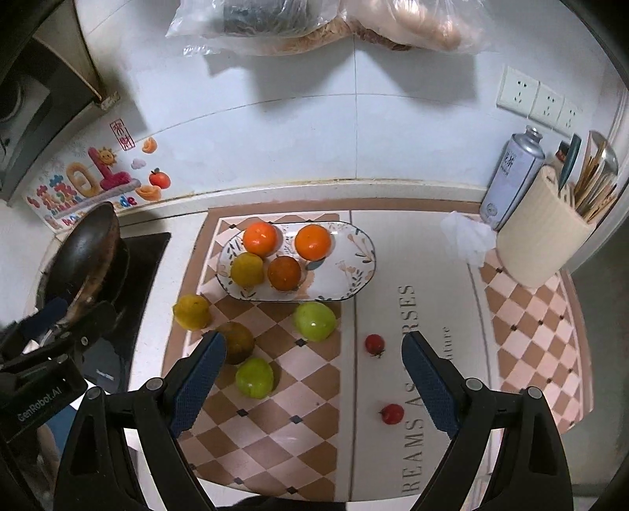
Point to a yellow lemon, then give the depth in centimeters. Answer: (192,311), 35 centimeters
How far is the big green fruit located at (315,320) from where the picture was taken? Round it. Answer: 33 centimeters
Point (480,425): less than 2.5 centimeters from camera? Yes or no? Answer: no
Camera-to-darker orange located at (284,272) range? Round it. Answer: 37 centimeters
whats closer to the camera the yellow fruit located at (247,269) or point (400,445) Answer: point (400,445)
